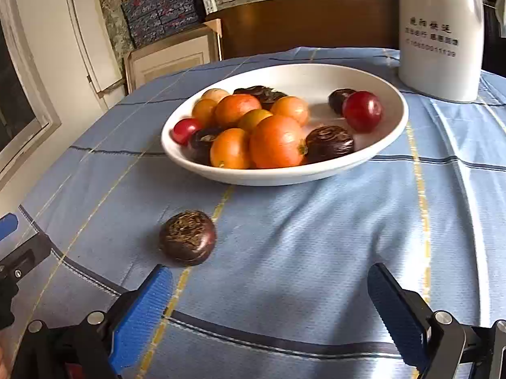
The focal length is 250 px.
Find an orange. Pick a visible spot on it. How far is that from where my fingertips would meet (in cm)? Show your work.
Where the fingertips would meet: at (273, 265), depth ≈ 12.9 cm
Orange: at (277, 143), depth ≈ 17.1 cm
Forward = object depth - fingertip depth = 17.1 - 12.9 = 4.2 cm
Right of the fingertips ≈ 0.3 cm
Down from the fingertips ≈ -7.4 cm
Straight-line distance = √(forward² + right² + down²) = √(4.2² + 0.3² + (-7.4)²) = 8.5 cm
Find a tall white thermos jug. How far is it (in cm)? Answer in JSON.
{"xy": [434, 48], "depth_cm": 23.5}
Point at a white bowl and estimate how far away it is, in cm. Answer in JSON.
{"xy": [310, 82], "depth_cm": 32.1}
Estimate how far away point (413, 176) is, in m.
0.185
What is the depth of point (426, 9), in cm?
20.8
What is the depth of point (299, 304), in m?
0.132
